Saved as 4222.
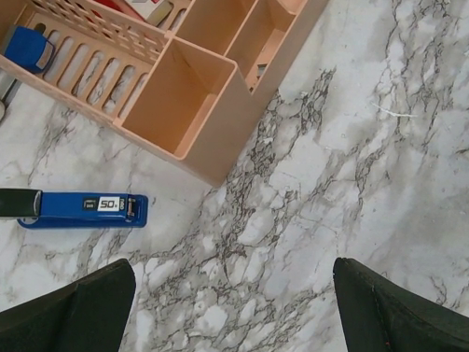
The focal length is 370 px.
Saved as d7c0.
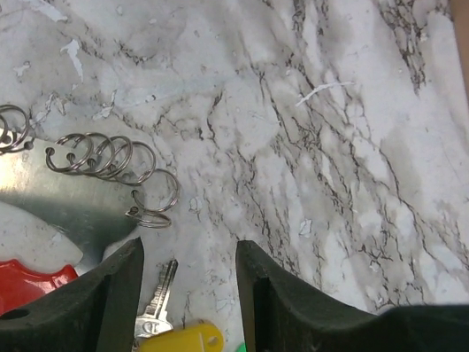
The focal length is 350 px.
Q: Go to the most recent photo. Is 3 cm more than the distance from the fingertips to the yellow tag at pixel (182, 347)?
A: no
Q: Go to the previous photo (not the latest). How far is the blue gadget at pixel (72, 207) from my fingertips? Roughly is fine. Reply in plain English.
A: The gap between the jaw tips and the blue gadget at pixel (72, 207) is about 24 cm.
